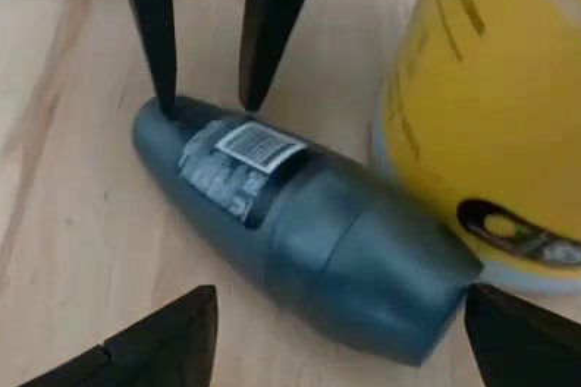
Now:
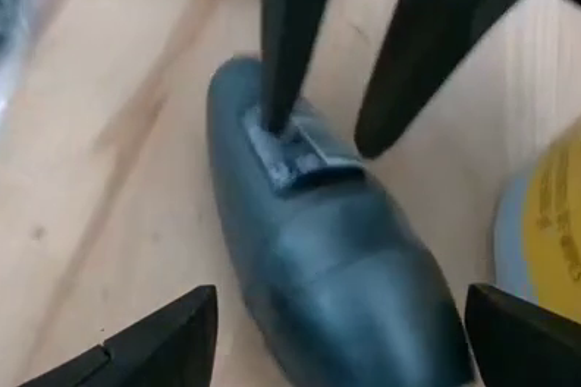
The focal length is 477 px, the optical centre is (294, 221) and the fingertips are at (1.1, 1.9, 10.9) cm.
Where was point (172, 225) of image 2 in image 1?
[83, 208]
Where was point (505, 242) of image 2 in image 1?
[376, 142]
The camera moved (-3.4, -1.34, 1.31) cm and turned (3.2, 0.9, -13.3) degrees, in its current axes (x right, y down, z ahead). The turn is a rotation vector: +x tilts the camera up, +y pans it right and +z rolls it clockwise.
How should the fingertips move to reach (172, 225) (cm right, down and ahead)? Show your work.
Same point in image 1: (83, 208)
Lens distortion: small
With the camera's turn undone = (83, 208) rotated by (-3.2, -0.9, 13.3) degrees = (80, 185)
Shift in x = 80 - 172 = -92 px
Pixels from centre = 80 - 294 = -214 px
Depth = (focal length · move right - pixels from centre · move ahead) / shift = (477 · (-3.4) - (-214) · 1.31) / (-92) = (-1621.8 - (-280.34)) / (-92) = -1341.46 / (-92) = 14.6 cm
Right of the camera = (x - centre x) · depth / focal length = (172 - 294) · 14.6 / 477 = -3.7 cm
Down from the camera = (y - centre y) · depth / focal length = (225 - 221) · 14.6 / 477 = 0.1 cm
Offset = (right, down, depth) - fingertips = (-3.7, 0.1, 14.6) - (1.1, 1.9, 10.9) = (-4.8, -1.8, 3.7) cm
Would closing now pinch that exact spot? no
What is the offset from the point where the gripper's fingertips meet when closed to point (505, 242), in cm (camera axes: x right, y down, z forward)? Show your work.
Same point in image 1: (376, 142)
Lens distortion: small
With the camera's turn undone = (376, 142) rotated by (-3.2, -0.9, 13.3) degrees = (381, 189)
Shift in x = 381 - 505 = -124 px
Pixels from centre = 381 - 294 = 87 px
Depth = (focal length · move right - pixels from centre · move ahead) / shift = (477 · (-3.4) - 87 · 1.31) / (-124) = (-1621.8 - 113.97) / (-124) = -1735.77 / (-124) = 14.0 cm
Right of the camera = (x - centre x) · depth / focal length = (505 - 294) · 14.0 / 477 = 6.2 cm
Down from the camera = (y - centre y) · depth / focal length = (242 - 221) · 14.0 / 477 = 0.6 cm
Offset = (right, down, depth) - fingertips = (6.2, 0.6, 14.0) - (1.1, 1.9, 10.9) = (5.1, -1.3, 3.1) cm
Would closing now pinch that exact spot? no
